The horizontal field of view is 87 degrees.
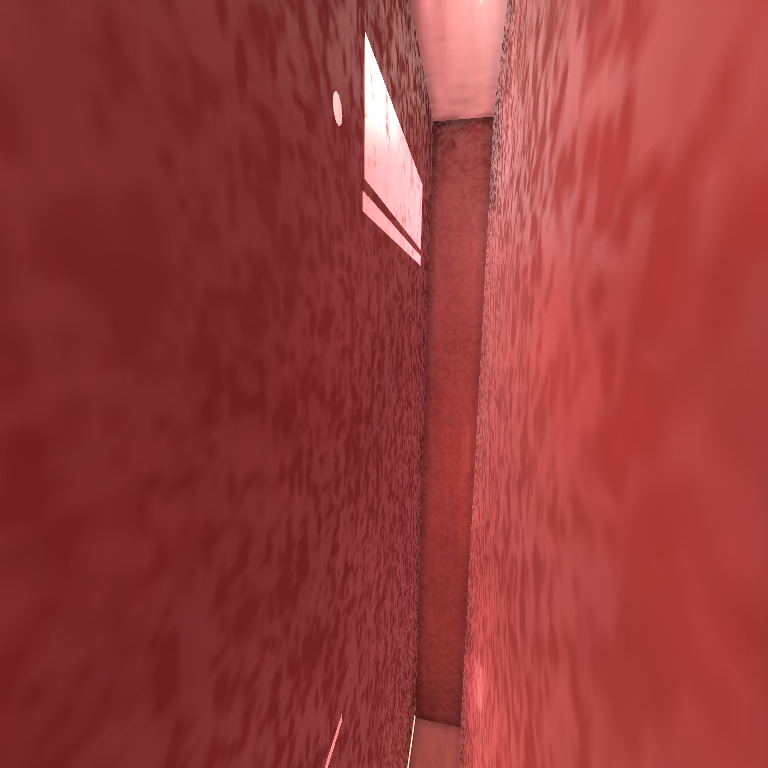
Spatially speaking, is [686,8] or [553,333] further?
[553,333]

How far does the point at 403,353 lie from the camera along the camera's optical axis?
3.547 ft

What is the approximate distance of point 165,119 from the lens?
8.73 inches

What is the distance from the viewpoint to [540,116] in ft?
1.124

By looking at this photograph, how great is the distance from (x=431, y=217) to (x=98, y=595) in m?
1.606

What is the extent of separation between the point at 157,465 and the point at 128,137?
0.559 ft

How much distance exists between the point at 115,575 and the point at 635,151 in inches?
11.34

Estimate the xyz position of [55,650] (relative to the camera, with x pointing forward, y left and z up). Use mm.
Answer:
(175, 143, -116)

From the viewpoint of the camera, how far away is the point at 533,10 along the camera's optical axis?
427 millimetres

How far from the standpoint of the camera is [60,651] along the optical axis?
0.581 feet

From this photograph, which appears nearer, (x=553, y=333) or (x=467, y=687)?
(x=553, y=333)

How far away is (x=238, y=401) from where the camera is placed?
1.005ft

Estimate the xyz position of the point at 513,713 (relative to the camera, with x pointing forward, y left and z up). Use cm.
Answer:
(33.2, -10.7, -27.2)

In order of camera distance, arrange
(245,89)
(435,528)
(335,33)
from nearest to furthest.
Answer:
(245,89) → (335,33) → (435,528)

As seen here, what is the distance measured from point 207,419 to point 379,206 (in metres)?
0.584

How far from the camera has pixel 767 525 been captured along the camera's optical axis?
68 mm

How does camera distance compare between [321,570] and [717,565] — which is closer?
[717,565]

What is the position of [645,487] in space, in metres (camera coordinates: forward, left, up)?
(0.114, -0.074, -0.029)

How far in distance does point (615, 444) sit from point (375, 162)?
682 millimetres

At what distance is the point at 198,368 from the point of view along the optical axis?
0.259 m

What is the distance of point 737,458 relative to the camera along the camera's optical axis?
0.250 ft

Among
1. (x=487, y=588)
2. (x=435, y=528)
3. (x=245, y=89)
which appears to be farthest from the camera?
(x=435, y=528)

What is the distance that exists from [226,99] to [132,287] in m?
0.161
